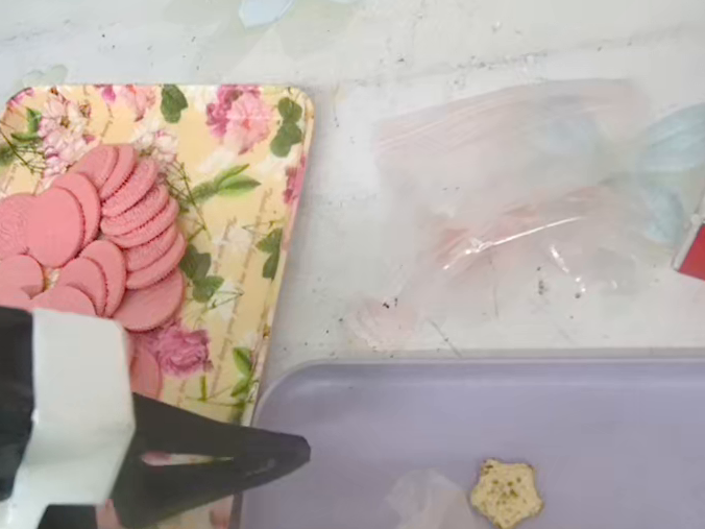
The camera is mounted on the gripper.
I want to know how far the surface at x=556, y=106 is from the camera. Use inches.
16.1 in

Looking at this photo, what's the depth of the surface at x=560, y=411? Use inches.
12.9 in

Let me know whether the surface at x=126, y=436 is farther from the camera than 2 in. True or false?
true

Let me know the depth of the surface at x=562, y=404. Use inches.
12.9 in

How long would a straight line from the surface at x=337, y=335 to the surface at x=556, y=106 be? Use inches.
6.7 in

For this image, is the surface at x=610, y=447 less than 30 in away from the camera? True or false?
true

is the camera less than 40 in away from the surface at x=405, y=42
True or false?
true

